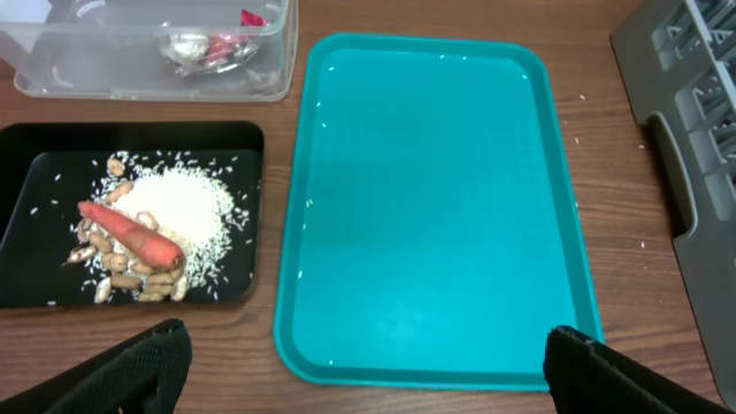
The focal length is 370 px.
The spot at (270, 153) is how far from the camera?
420 mm.
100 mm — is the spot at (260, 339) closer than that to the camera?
Nope.
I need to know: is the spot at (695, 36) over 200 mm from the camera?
Yep.
